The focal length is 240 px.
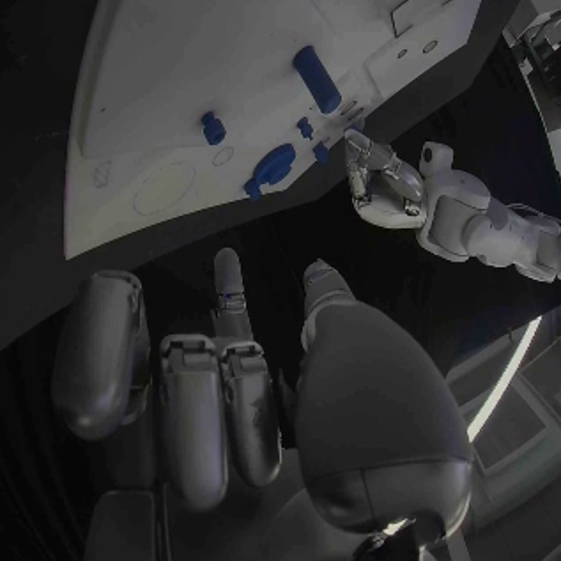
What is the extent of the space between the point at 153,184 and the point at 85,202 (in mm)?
59

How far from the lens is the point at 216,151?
0.204 m

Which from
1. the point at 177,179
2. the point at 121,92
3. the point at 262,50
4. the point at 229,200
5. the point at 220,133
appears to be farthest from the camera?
the point at 229,200

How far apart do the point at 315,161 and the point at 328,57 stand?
0.276m

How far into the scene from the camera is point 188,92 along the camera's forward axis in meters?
0.111

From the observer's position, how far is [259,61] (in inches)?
4.75

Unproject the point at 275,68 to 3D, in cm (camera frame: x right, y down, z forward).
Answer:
(-0.4, -11.2, 13.4)

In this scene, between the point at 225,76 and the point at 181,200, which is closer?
the point at 225,76

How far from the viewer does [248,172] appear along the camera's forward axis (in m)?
0.289

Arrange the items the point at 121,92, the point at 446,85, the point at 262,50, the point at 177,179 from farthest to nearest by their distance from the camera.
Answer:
the point at 446,85
the point at 177,179
the point at 262,50
the point at 121,92

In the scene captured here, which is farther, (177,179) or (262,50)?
(177,179)

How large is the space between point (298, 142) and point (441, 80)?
0.344 m

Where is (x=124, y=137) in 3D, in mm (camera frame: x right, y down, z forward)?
(-82, -63, 103)

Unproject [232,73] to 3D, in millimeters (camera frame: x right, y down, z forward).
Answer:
(-28, -97, 119)

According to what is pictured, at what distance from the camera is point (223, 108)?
14.2cm

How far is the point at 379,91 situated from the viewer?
0.269 m

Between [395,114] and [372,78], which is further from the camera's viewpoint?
[395,114]

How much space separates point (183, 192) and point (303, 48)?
0.506 ft

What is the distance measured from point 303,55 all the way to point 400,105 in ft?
1.212

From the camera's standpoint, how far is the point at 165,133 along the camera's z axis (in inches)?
4.92

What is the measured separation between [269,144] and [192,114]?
145mm

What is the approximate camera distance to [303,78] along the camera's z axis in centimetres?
13.8

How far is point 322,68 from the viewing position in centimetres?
13.3
